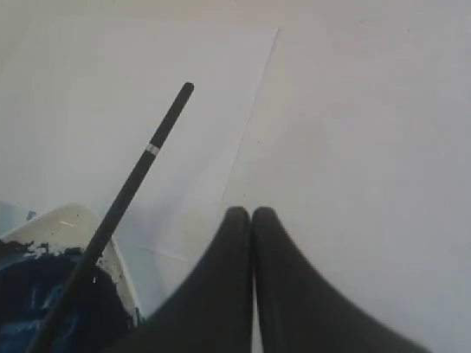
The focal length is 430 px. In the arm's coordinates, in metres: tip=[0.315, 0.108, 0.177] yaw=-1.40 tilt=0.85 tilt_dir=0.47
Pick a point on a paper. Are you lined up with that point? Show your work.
Paper: at (63, 127)
Where the gripper would land if lowered vertically: (325, 296)
Offset right in the image ≈ -0.236 m
Offset up in the image ≈ 0.152 m
Image right, in the arm's axes = (cos(yaw), sin(yaw)) = (cos(-1.40), sin(-1.40)) = (0.170, -0.985)
Image up, in the arm's axes = (-sin(yaw), cos(yaw)) = (0.985, 0.170)
Move = offset right × image right + offset up × image up = -0.236 × (0.170, -0.985) + 0.152 × (0.985, 0.170) = (0.110, 0.258) m
New position = tip + move = (0.315, 0.108) + (0.110, 0.258) = (0.425, 0.366) m
Distance to move = √(0.110² + 0.258²) = 0.280 m
Lined up (within 0.02 m)? 0.280 ≥ 0.02, so no
